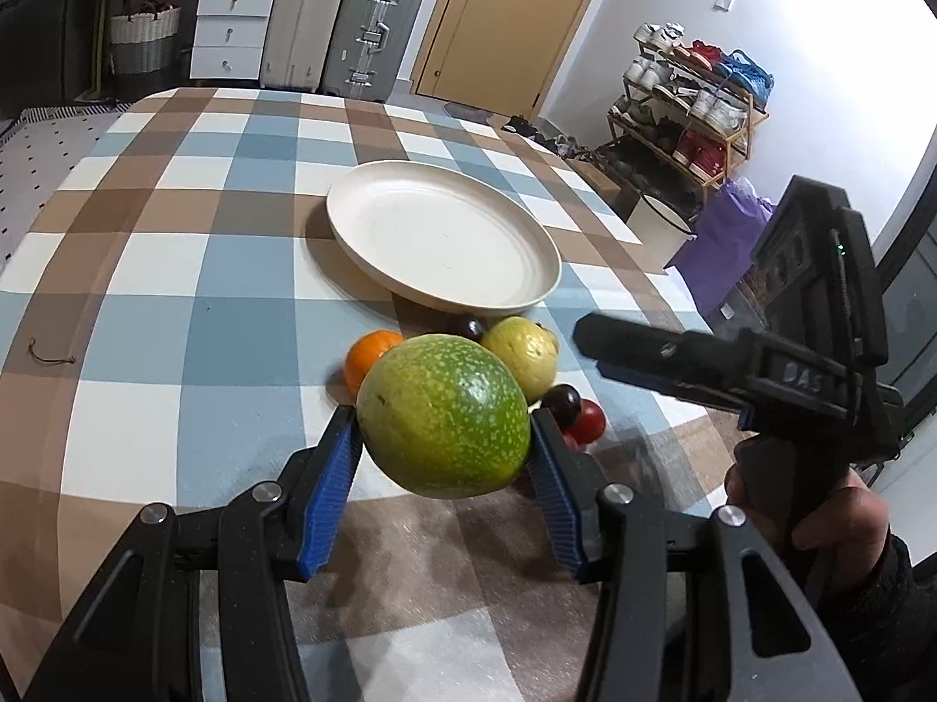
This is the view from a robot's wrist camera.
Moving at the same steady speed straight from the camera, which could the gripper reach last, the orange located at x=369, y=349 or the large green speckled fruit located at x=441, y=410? the orange
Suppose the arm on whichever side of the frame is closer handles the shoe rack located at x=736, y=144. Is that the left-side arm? no
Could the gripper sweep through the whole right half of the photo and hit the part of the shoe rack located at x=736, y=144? yes
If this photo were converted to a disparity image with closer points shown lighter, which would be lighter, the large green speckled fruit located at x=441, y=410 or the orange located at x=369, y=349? the large green speckled fruit
